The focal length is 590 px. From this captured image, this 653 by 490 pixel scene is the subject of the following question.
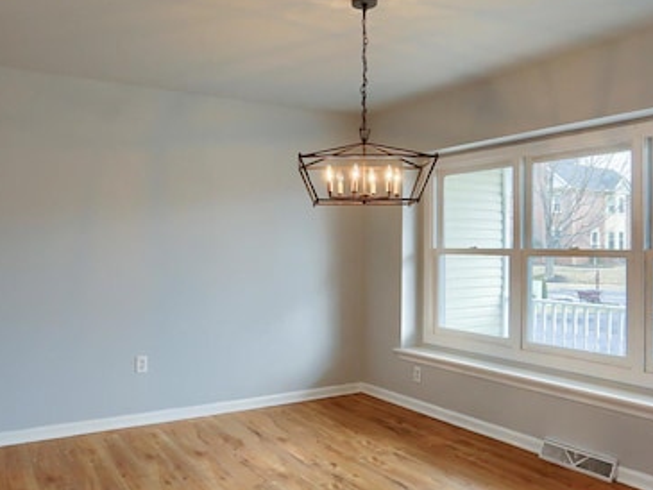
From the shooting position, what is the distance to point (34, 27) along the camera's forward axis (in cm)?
319

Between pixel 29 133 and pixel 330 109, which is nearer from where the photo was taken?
pixel 29 133

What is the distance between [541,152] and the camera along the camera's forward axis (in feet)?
13.8

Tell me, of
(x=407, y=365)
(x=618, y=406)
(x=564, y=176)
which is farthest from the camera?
(x=407, y=365)

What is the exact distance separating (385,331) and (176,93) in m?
2.68

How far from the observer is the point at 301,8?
298cm

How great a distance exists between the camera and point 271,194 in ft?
16.5

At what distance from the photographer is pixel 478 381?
14.3 feet

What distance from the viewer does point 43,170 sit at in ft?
13.3

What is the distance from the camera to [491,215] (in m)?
4.65

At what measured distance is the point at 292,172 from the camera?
16.8ft

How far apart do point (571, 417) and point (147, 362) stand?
117 inches

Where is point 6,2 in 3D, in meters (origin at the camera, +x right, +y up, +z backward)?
(-1.59, 1.20, -2.86)

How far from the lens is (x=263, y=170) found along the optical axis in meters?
4.99

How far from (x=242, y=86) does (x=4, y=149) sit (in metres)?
1.73

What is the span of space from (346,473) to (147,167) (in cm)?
260

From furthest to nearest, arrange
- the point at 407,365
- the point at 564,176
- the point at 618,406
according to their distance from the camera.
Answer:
the point at 407,365 → the point at 564,176 → the point at 618,406

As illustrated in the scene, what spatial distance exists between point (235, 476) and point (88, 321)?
161 centimetres

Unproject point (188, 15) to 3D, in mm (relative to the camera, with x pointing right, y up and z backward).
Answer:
(-721, 1199, -3054)

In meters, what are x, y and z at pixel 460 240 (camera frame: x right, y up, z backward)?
(1.09, 0.04, -4.89)

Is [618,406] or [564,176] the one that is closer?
[618,406]

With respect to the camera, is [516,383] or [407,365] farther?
[407,365]

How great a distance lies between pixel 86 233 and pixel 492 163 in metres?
3.07
